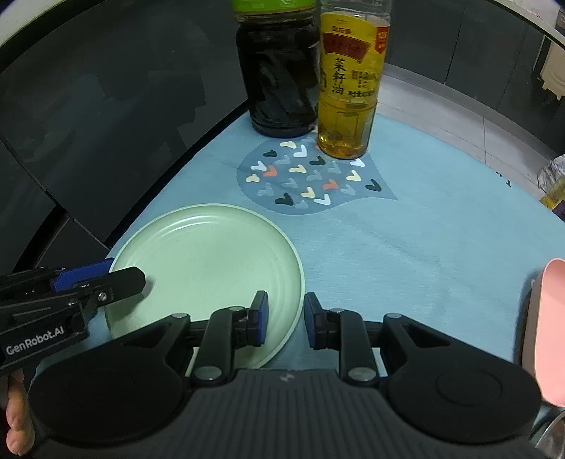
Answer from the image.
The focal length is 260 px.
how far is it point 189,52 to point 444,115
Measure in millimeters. 1313 mm.
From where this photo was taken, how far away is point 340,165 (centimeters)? 25.1 cm.
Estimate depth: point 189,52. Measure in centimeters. 30.3 cm.
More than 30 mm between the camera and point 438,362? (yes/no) Yes.
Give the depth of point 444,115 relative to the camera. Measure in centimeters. 109.6 cm.
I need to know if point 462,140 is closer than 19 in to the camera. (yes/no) No.
